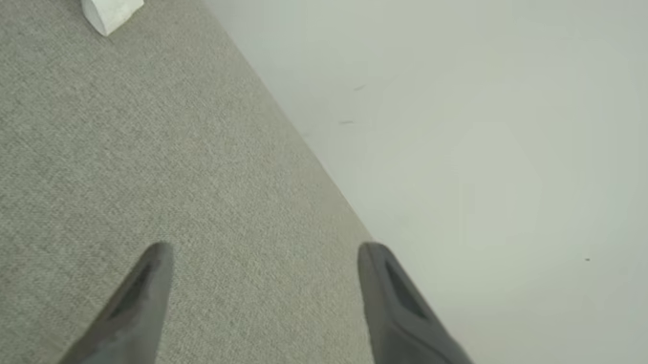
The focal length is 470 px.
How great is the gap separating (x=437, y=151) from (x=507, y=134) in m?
0.083

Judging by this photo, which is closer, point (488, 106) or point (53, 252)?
point (53, 252)

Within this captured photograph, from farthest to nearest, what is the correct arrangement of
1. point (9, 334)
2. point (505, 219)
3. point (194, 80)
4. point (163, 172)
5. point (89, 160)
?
point (505, 219), point (194, 80), point (163, 172), point (89, 160), point (9, 334)

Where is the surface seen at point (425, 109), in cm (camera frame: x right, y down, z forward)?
(11.9, -8.7, 58.8)

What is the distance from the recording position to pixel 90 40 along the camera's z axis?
0.197 m

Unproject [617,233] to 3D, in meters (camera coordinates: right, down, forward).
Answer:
(0.403, 0.073, 0.693)

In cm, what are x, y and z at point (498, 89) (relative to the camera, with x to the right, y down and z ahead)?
(19.7, -10.6, 57.3)

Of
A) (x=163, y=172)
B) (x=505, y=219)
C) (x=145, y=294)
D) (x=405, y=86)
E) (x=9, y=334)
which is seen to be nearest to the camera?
(x=145, y=294)

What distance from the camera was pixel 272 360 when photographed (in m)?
0.215

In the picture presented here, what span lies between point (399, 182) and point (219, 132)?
0.420m

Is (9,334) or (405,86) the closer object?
(9,334)

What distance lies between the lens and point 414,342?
0.078 metres

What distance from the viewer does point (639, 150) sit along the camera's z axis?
619 mm

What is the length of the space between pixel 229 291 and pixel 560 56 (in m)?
0.493

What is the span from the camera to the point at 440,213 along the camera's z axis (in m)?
0.674

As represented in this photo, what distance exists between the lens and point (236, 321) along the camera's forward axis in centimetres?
20.3

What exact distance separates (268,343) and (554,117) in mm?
503

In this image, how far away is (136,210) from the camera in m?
0.178

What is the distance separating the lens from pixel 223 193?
236 millimetres

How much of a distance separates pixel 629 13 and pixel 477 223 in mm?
298

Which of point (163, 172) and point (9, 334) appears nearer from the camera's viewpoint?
point (9, 334)

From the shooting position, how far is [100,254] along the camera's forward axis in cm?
15.5

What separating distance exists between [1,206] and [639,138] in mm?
677
